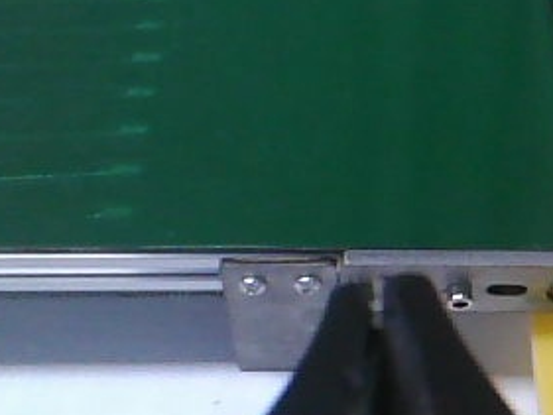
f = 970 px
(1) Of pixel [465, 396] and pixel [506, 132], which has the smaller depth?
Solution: Pixel [465, 396] is in front.
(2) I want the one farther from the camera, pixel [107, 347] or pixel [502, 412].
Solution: I think pixel [107, 347].
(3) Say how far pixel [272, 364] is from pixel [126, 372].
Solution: Close to 0.048 m.
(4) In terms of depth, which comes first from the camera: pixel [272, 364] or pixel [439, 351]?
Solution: Pixel [439, 351] is nearer the lens.
